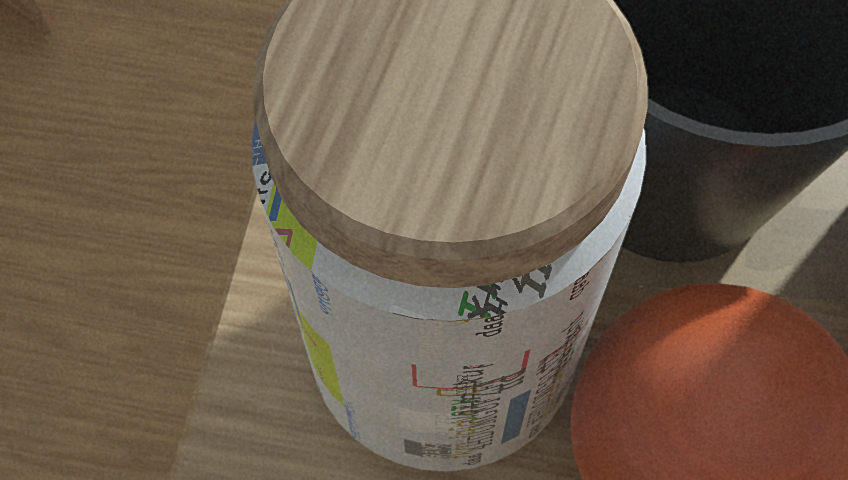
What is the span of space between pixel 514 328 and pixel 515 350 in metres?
0.012

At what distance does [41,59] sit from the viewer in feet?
4.405

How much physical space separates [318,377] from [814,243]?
148 millimetres

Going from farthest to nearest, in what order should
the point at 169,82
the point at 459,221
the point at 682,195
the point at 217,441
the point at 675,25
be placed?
the point at 169,82 → the point at 675,25 → the point at 217,441 → the point at 682,195 → the point at 459,221

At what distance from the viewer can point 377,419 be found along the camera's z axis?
0.804ft

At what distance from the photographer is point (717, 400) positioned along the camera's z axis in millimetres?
220

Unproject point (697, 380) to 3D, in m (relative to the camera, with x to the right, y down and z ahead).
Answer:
(0.056, 0.029, 0.223)

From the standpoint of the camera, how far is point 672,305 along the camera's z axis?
240 millimetres

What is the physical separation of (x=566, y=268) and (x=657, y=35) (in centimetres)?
14.8

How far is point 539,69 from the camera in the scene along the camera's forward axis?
0.178m

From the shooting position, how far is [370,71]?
7.00 inches

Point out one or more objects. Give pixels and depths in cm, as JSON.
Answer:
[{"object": "ball", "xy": [713, 392], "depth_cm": 22.0}]

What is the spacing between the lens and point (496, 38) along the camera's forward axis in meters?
0.181

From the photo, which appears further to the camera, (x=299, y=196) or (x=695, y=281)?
(x=695, y=281)

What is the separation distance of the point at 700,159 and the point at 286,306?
0.406 feet

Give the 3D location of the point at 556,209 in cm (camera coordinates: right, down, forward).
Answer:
(2.0, -0.5, 16.7)

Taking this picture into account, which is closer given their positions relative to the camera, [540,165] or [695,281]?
[540,165]

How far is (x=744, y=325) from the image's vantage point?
0.229 metres
